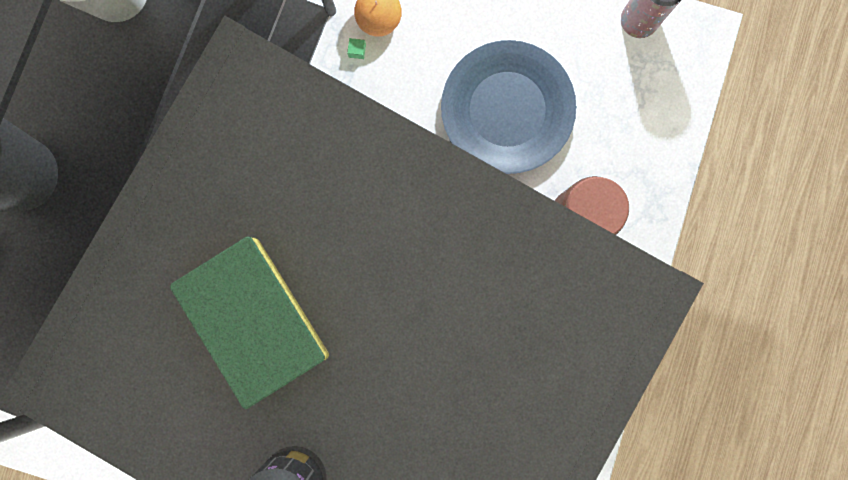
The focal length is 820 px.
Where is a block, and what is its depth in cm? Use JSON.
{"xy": [356, 48], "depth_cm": 109.4}
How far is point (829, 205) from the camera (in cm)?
181.7
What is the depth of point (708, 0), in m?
1.847
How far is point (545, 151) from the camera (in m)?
1.088
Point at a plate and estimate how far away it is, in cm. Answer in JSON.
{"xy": [509, 105], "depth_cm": 110.4}
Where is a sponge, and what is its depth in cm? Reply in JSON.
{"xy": [249, 321], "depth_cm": 54.9}
